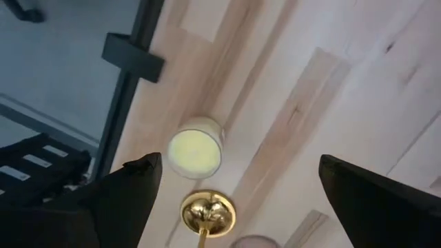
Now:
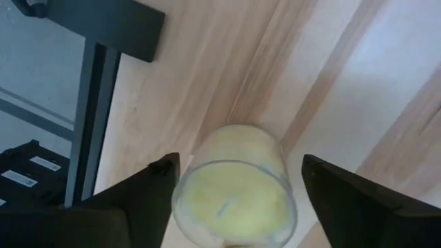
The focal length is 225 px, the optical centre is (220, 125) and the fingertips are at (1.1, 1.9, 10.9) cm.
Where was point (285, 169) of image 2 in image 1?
[222, 145]
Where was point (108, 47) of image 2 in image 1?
[133, 74]
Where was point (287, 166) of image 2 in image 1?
[224, 144]
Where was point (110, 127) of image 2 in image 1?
[128, 120]
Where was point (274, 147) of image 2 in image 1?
[218, 131]
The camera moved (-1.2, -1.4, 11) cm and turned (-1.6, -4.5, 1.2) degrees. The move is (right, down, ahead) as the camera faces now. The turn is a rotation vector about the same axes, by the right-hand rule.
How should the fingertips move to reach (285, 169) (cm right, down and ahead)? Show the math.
Match in image 1: (222, 145)
Lens distortion: small
With the camera's turn undone = (222, 145) rotated by (1.6, 4.5, -1.2) degrees = (240, 139)
Shift in x = 240 - 285 = -45 px
Pixels from centre = 240 - 220 = 20 px
Depth = (focal length · move right - pixels from centre · move ahead) / shift = (225 · (-1.2) - 20 · 11) / (-45) = (-270 - 220) / (-45) = -490 / (-45) = 10.9 cm
Right of the camera = (x - centre x) · depth / focal length = (285 - 220) · 10.9 / 225 = 3.1 cm
Down from the camera = (y - centre y) · depth / focal length = (169 - 125) · 10.9 / 225 = 2.1 cm
From the fingertips = (right, down, depth) - fingertips = (3.1, 2.1, 10.9) - (1.1, 1.9, 10.9) = (2.0, 0.2, 0.0) cm
Would the fingertips close on that exact spot? maybe
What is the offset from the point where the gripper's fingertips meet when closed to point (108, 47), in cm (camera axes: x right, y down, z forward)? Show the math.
Match in image 1: (133, 74)
Lens distortion: small
With the camera's turn undone = (133, 74) rotated by (1.6, 4.5, -1.2) degrees = (151, 70)
Shift in x = 151 - 108 = 43 px
Pixels from centre = 151 - 220 = -69 px
Depth = (focal length · move right - pixels from centre · move ahead) / shift = (225 · (-1.2) - (-69) · 11) / 43 = (-270 - (-759)) / 43 = 489 / 43 = 11.4 cm
Right of the camera = (x - centre x) · depth / focal length = (108 - 220) · 11.4 / 225 = -5.7 cm
Down from the camera = (y - centre y) · depth / focal length = (47 - 125) · 11.4 / 225 = -4.0 cm
From the fingertips = (right, down, depth) - fingertips = (-5.7, -4.0, 11.4) - (1.1, 1.9, 10.9) = (-6.8, -5.9, 0.5) cm
Would the fingertips close on that exact spot? no
